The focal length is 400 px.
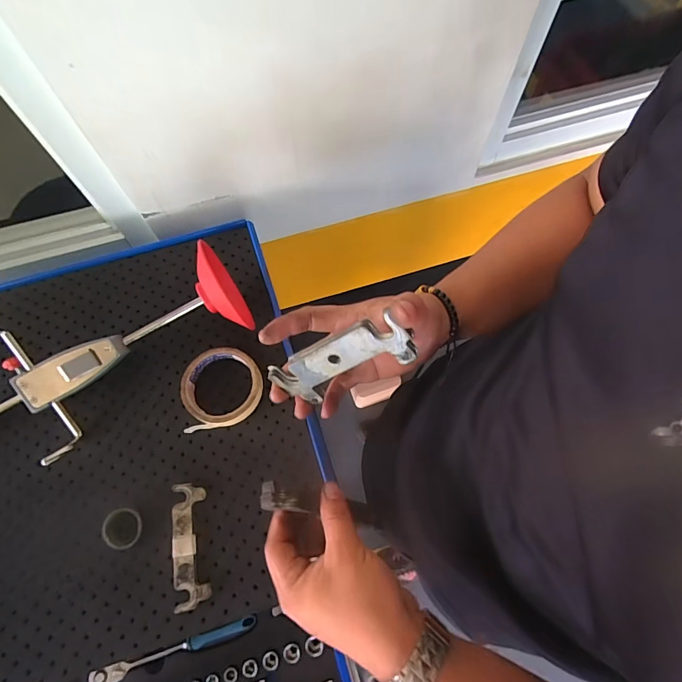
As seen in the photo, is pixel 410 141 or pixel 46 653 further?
pixel 410 141

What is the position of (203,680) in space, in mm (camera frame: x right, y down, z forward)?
(-151, 374, 432)

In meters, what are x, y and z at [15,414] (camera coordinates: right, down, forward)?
(-0.382, 0.087, 0.476)

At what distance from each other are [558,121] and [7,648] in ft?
3.332

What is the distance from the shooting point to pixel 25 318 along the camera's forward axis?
52.7 centimetres

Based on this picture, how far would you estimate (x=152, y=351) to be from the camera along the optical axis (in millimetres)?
505

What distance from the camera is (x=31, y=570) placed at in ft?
1.369

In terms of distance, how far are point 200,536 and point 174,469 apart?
7.9 cm

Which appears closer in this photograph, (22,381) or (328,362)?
(328,362)

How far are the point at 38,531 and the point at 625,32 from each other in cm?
157.1

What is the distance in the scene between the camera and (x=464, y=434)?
32.0cm

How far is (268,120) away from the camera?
50.5 centimetres

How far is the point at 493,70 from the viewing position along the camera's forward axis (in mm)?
527

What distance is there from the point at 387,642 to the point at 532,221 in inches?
14.31

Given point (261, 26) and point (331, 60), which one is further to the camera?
point (331, 60)

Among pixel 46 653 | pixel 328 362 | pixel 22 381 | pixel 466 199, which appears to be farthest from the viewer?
pixel 466 199

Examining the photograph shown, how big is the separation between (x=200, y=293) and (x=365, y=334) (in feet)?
0.802

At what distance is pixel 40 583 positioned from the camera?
41.2 centimetres

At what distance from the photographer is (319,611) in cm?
26.8

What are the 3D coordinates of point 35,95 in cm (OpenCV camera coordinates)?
(-30.1, -24.1, 41.1)

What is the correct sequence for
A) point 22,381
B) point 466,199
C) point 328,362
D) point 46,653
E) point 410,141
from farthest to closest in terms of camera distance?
1. point 466,199
2. point 410,141
3. point 22,381
4. point 46,653
5. point 328,362

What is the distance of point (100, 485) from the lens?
443mm

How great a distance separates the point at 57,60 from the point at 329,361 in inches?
14.99
